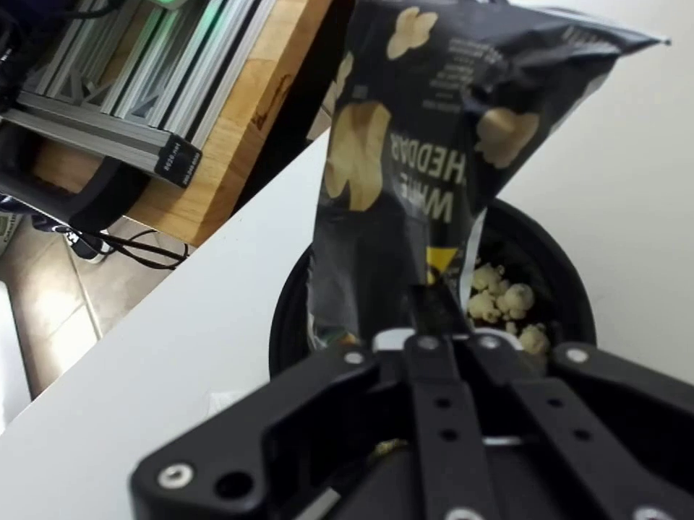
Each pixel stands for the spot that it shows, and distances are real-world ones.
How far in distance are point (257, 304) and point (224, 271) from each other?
4.6 centimetres

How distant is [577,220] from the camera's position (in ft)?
1.061

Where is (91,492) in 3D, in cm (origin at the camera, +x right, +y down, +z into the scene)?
(-20.7, 18.9, 42.1)

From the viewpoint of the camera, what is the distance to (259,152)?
487 mm

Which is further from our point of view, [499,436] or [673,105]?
[673,105]

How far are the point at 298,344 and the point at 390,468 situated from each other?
0.238 m

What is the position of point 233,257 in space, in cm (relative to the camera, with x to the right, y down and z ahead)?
(-9.3, -0.2, 42.8)

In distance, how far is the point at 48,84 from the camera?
1.842ft

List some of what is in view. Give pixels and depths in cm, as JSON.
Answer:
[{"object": "popcorn packet", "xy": [418, 173], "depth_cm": 16.2}, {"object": "black end cap", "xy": [178, 160], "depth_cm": 45.8}]

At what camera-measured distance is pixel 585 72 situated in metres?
0.134

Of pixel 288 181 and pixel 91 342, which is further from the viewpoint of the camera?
pixel 91 342

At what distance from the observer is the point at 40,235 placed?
5.608ft

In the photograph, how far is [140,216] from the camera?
1.613 ft

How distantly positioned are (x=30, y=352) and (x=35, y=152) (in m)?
1.243

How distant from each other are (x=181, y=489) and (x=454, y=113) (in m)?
0.117

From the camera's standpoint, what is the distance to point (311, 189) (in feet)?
1.363

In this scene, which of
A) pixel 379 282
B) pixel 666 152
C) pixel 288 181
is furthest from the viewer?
pixel 288 181

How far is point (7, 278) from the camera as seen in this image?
1736 millimetres
